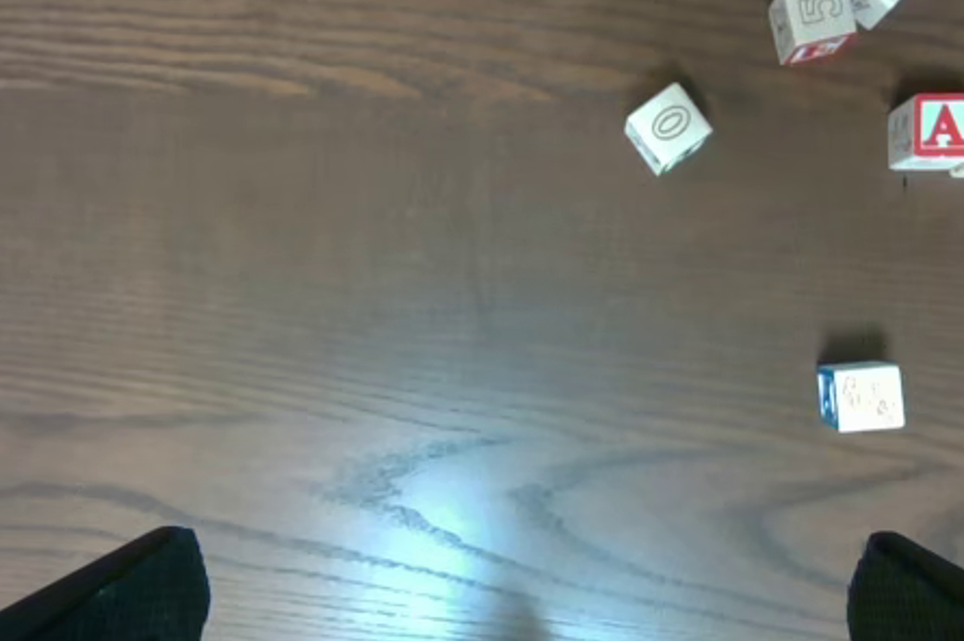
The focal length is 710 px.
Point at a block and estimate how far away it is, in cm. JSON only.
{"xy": [668, 124], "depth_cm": 34.1}
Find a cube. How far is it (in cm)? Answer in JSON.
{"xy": [811, 9], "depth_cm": 33.3}
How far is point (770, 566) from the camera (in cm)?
36.9
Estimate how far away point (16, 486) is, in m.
0.412
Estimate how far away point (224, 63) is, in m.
0.395
